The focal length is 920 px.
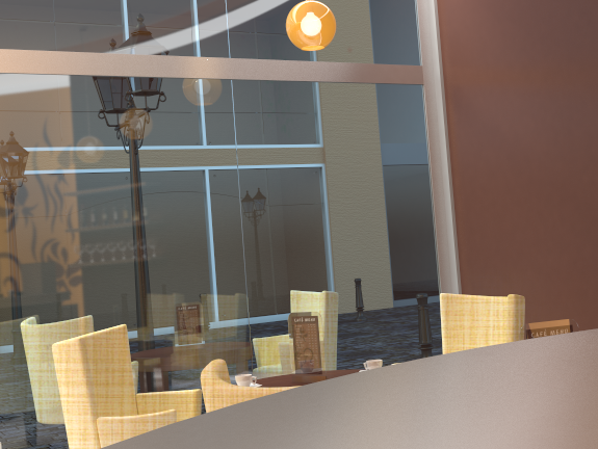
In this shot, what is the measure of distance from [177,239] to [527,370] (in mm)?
4860

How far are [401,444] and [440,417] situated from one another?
13 cm

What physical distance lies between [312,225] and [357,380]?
16.8 feet

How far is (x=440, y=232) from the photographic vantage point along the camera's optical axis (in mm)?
6859

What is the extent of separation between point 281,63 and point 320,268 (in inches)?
56.8

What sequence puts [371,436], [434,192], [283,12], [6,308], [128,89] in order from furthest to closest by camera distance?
[434,192] → [283,12] → [128,89] → [6,308] → [371,436]

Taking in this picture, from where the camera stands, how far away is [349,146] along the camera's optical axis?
6579 millimetres

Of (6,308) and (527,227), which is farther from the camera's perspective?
(527,227)

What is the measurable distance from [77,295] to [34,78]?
133cm

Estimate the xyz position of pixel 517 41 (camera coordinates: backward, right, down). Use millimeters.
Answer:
(-6064, 1464, -1232)

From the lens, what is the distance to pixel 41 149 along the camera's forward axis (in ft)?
18.6

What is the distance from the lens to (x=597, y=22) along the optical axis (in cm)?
536

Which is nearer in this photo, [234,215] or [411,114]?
[234,215]

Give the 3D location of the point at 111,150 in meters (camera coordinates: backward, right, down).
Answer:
(-5.85, -1.16, -0.46)

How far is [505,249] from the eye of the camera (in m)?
6.31

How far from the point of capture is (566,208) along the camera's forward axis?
5724 mm

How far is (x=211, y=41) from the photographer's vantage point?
6.17m

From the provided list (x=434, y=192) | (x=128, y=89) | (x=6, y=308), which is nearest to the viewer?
(x=6, y=308)

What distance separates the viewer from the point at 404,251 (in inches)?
265

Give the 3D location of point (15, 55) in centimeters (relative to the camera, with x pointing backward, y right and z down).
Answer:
(-562, -168, -101)

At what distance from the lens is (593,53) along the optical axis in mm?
5414

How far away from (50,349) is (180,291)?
33.7 inches

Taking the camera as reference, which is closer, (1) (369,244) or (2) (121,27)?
(2) (121,27)
